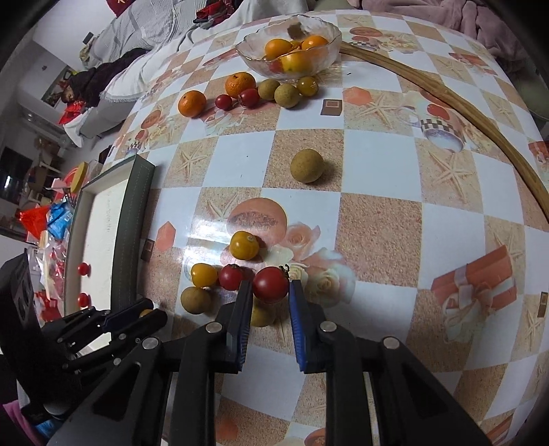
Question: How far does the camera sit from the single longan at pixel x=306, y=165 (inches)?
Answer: 5.7in.

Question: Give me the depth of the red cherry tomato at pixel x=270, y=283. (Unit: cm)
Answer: 11.5cm.

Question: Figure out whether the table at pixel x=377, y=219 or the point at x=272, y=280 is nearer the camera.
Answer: The point at x=272, y=280.

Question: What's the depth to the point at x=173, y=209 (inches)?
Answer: 8.3in.

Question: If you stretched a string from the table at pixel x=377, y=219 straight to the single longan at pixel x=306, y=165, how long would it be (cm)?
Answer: 6.5cm.

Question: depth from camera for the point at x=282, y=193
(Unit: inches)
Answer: 6.7in.

